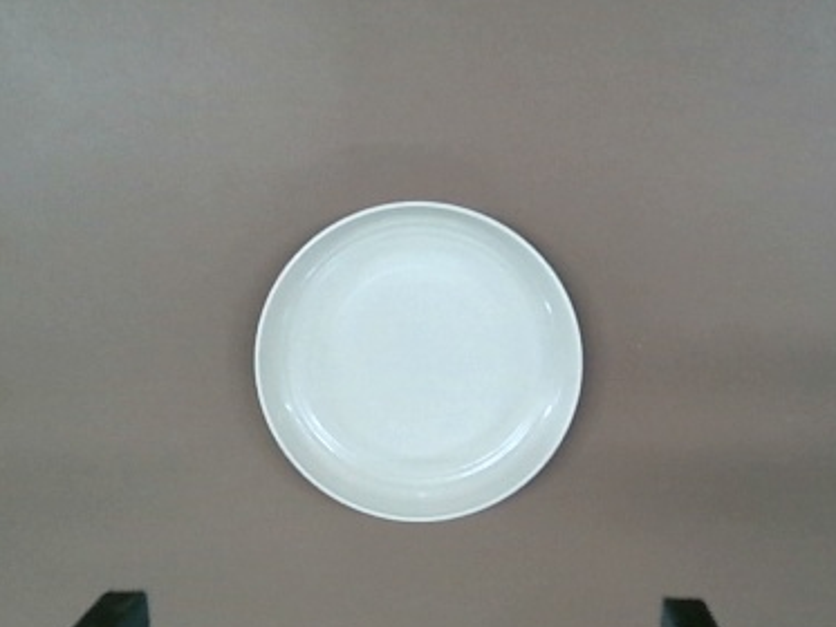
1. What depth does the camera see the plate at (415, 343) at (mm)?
542 mm.
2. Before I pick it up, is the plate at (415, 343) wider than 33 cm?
Nope.
